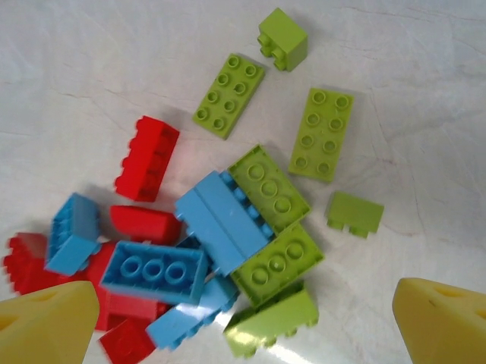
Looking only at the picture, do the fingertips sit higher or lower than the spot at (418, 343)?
higher
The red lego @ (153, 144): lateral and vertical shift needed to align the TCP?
left 67 mm; up 0 mm
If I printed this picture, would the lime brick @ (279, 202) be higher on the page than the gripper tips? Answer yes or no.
yes
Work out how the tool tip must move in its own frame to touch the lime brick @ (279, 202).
right 27 mm; down 39 mm; forward 126 mm
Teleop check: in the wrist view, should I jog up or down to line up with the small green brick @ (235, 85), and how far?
up 38 mm
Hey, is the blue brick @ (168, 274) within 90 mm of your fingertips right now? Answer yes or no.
no
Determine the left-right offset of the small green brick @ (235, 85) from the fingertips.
left 5 mm
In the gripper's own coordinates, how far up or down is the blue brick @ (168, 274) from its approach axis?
down 67 mm
